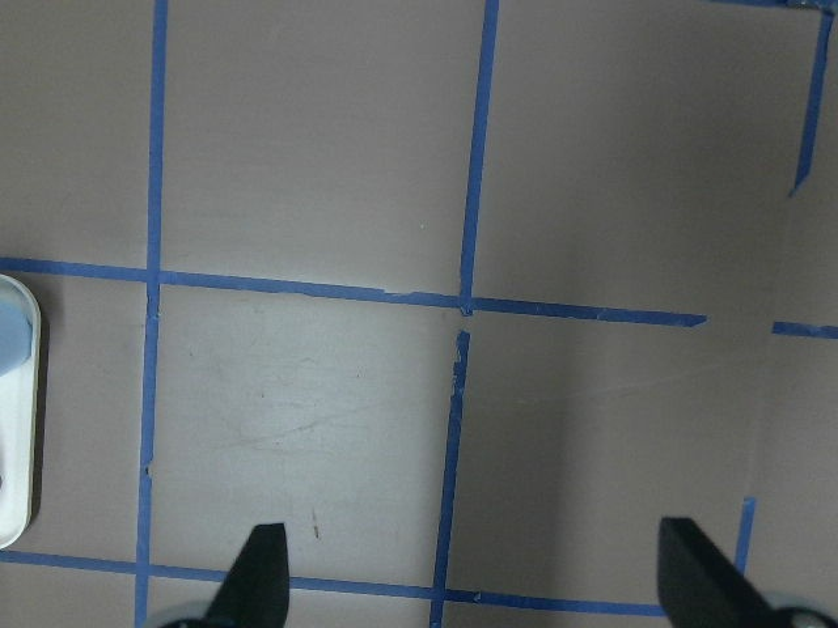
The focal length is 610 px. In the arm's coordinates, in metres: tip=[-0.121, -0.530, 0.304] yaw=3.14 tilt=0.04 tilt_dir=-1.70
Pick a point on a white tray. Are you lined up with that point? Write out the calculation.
White tray: at (18, 385)
Going straight down, the gripper lands at: (440, 361)
Error right in the picture ≈ -0.323 m
Error up in the picture ≈ -0.010 m
Picture right, in the arm's axes = (cos(yaw), sin(yaw)) = (cos(3.14), sin(3.14)) = (-1.000, 0.002)
Picture up, in the arm's axes = (-sin(yaw), cos(yaw)) = (-0.002, -1.000)
Move = error right × picture right + error up × picture up = -0.323 × (-1.000, 0.002) + (-0.010) × (-0.002, -1.000) = (0.323, 0.009) m
Target = tip + move = (-0.121, -0.530) + (0.323, 0.009) = (0.202, -0.521) m
Distance to move = √(0.323² + 0.009²) = 0.323 m
Lined up (within 0.02 m)? 0.323 ≥ 0.02, so no
